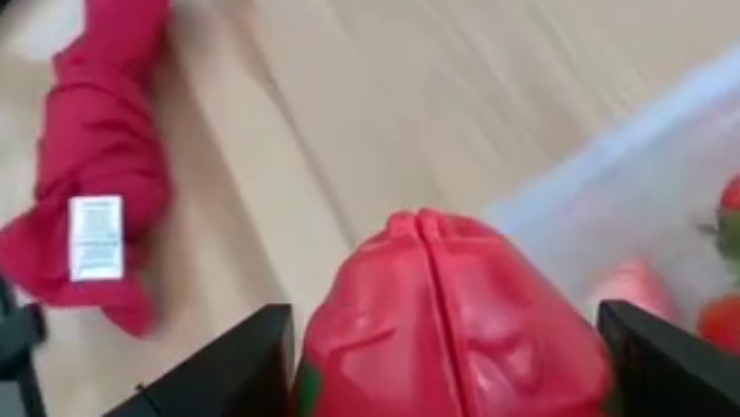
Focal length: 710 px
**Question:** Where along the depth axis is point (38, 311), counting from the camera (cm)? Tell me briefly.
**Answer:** That's 43.6 cm.

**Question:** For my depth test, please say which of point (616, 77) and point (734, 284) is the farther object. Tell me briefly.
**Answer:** Point (616, 77).

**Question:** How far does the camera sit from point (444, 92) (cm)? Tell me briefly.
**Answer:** 32.1 cm or so.

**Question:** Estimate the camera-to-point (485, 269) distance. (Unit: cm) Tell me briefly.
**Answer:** Maybe 8.3 cm.

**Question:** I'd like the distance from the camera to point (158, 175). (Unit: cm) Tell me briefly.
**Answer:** The depth is 38.6 cm.

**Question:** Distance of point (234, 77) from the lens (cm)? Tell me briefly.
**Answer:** Maybe 38.9 cm.

